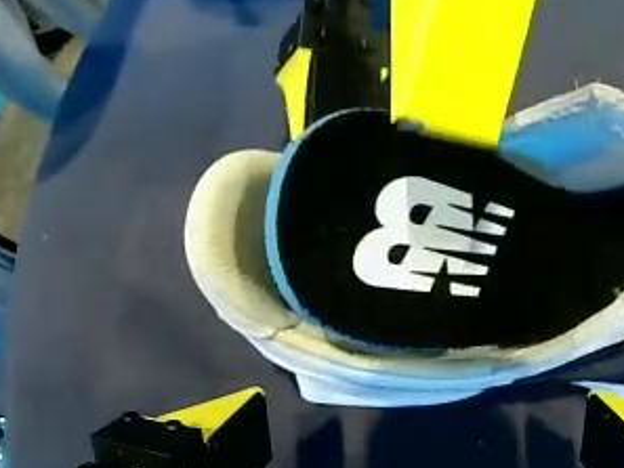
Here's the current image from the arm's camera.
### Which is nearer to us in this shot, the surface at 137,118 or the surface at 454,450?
the surface at 454,450

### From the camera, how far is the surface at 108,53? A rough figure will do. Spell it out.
thirty-six centimetres

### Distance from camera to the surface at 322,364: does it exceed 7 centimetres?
yes

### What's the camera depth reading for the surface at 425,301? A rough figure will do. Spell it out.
twelve centimetres

